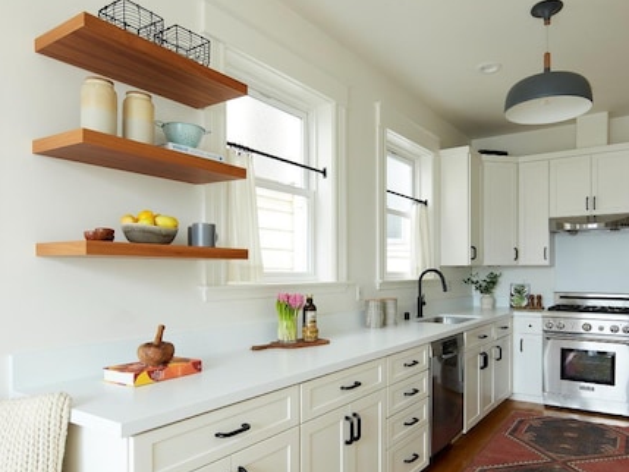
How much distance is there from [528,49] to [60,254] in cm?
302

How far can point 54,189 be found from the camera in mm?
1816

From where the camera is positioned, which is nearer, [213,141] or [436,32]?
[213,141]

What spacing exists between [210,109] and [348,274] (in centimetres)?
139

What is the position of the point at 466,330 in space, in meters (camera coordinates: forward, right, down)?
(3.26, 1.08, 0.67)

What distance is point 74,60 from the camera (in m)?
1.84

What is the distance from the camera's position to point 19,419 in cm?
138

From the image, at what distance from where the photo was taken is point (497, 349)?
3992mm

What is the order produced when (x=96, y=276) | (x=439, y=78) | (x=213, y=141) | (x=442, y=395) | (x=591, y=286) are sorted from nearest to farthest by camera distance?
(x=96, y=276)
(x=213, y=141)
(x=442, y=395)
(x=439, y=78)
(x=591, y=286)

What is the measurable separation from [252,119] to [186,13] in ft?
2.12

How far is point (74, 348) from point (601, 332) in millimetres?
3945

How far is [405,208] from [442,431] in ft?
6.43

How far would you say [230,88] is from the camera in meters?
2.10

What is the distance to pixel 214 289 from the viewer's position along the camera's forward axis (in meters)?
2.31

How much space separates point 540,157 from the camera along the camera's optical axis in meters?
4.57

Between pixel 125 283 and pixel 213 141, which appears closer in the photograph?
pixel 125 283

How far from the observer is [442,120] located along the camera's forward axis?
15.2 ft

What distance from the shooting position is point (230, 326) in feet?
7.80

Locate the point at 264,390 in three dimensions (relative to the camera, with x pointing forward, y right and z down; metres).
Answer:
(1.69, -0.17, 0.54)

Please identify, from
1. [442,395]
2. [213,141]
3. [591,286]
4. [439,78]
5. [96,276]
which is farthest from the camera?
[591,286]

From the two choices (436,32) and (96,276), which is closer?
(96,276)

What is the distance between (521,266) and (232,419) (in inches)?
160

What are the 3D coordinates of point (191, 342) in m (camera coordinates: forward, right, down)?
(2.19, -0.53, 0.47)
